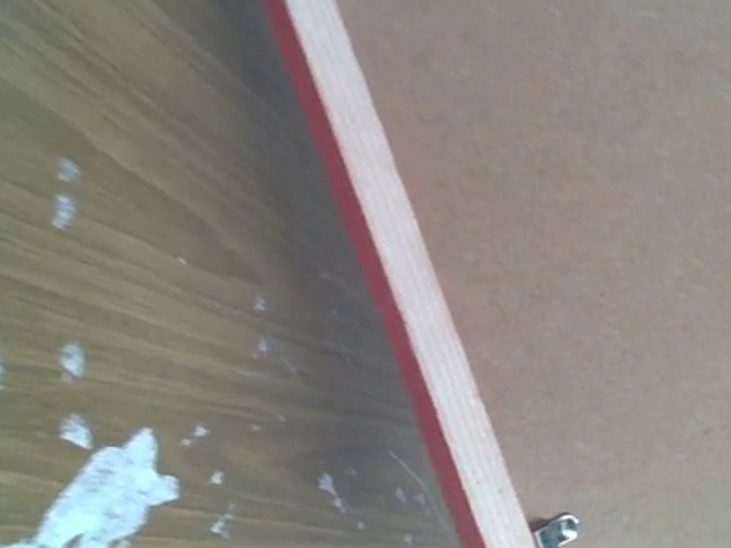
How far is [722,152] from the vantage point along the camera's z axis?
239mm

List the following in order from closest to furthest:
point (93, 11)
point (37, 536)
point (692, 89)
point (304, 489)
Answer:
point (37, 536) → point (93, 11) → point (692, 89) → point (304, 489)

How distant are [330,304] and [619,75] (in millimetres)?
137

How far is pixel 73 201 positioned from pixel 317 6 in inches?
3.28

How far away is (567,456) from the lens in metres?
0.20

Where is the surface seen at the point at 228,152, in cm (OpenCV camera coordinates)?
(-4.6, -4.1, 24.5)

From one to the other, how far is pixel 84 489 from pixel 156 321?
5.2cm

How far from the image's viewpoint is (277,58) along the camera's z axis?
274 mm

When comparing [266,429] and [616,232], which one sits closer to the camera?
[616,232]

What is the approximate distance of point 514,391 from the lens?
200 millimetres

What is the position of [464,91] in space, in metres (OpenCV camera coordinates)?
(0.029, -0.053, 0.214)

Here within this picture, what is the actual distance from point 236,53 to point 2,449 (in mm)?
151

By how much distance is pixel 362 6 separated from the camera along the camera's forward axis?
209mm

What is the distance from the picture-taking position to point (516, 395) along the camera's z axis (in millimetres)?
200

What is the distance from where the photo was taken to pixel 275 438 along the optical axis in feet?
0.84

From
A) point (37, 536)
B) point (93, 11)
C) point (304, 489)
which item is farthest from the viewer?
point (304, 489)

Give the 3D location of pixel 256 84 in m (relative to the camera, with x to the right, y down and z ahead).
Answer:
(-0.039, -0.067, 0.261)

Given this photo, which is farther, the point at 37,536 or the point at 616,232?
the point at 616,232

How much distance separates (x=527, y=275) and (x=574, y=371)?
0.03m

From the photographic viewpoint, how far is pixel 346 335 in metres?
0.30

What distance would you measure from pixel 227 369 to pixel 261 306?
2.9 cm

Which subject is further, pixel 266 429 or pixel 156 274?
pixel 266 429

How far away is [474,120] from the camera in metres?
0.21
